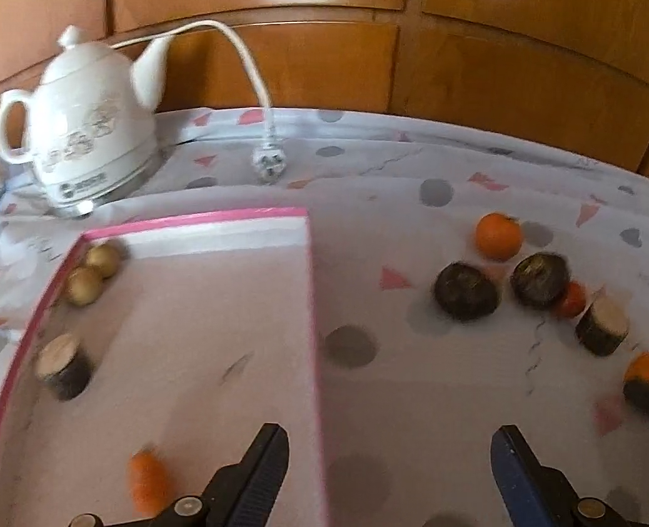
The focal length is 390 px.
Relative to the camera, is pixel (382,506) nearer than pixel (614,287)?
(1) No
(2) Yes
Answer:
(2) Yes
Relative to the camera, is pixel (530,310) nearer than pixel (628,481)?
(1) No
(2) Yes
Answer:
(1) No
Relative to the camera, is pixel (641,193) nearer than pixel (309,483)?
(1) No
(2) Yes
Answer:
(1) No
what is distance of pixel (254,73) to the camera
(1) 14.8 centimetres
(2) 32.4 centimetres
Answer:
(2) 32.4 centimetres
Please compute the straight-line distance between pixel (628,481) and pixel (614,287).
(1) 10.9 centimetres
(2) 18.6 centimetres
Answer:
(2) 18.6 centimetres
